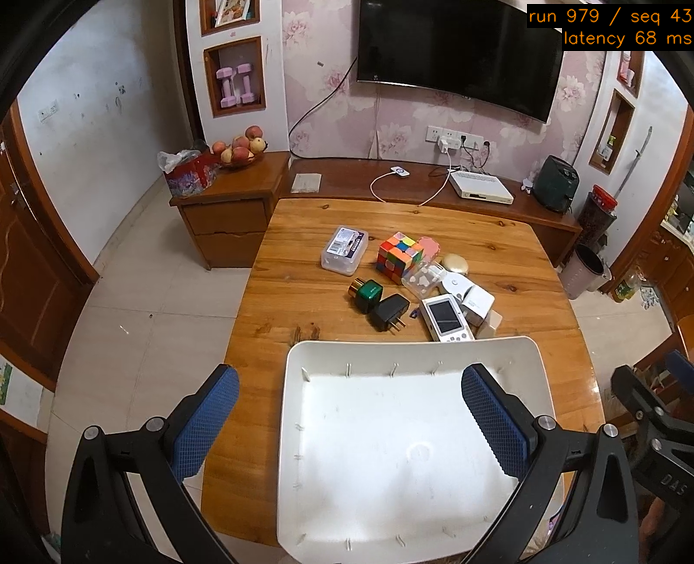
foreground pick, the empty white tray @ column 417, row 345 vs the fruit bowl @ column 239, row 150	The empty white tray
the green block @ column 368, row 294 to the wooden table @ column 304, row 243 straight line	7 in
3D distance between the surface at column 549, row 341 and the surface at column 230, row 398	20 in
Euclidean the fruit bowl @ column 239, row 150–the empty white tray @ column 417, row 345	43 in
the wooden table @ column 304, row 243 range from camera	19 in
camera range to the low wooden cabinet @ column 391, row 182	47 in
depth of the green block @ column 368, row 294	15 in
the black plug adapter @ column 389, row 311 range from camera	15 in
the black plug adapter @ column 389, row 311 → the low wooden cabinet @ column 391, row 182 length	39 in
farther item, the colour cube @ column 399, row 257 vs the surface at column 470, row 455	The colour cube @ column 399, row 257
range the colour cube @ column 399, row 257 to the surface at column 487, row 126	51 in
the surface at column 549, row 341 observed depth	15 in
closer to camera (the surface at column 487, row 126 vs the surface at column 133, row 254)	The surface at column 487, row 126
